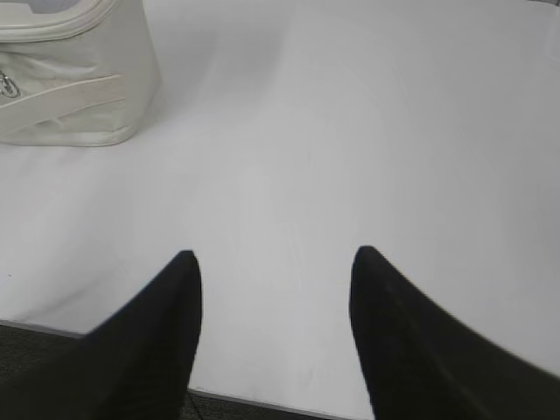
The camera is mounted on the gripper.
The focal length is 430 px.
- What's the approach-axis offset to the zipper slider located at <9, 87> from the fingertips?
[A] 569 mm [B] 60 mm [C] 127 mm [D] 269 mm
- [D] 269 mm
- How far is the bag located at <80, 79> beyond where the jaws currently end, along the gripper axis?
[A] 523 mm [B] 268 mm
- [B] 268 mm
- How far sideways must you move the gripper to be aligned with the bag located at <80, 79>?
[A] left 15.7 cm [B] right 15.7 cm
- [A] left 15.7 cm
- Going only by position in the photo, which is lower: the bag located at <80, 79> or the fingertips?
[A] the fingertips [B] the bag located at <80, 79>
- [A] the fingertips
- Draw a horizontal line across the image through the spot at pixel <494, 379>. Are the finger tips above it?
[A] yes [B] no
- [A] yes
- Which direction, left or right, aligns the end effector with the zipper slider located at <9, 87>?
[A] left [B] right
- [A] left
